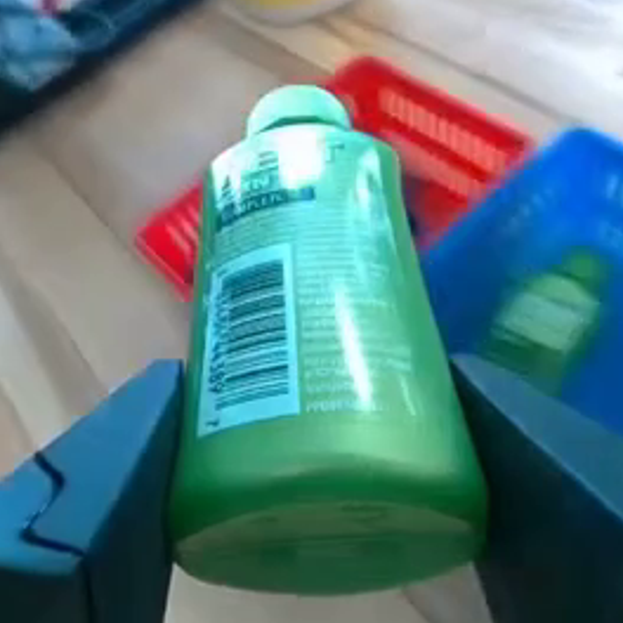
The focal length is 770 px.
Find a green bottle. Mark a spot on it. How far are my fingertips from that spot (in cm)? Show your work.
Where the fingertips would meet: pixel (331, 403), depth ≈ 10.9 cm
Green bottle: pixel (331, 484), depth ≈ 7.8 cm
Ahead = object depth - fingertip depth = 7.8 - 10.9 = -3.1 cm
Right of the fingertips ≈ -0.3 cm
Down from the fingertips ≈ 0.3 cm
Straight-line distance = √(ahead² + right² + down²) = √((-3.1)² + (-0.3)² + 0.3²) = 3.1 cm
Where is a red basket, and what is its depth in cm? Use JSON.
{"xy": [456, 145], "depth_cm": 36.3}
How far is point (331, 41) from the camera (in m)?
0.500
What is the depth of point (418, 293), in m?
0.105
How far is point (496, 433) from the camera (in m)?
0.085
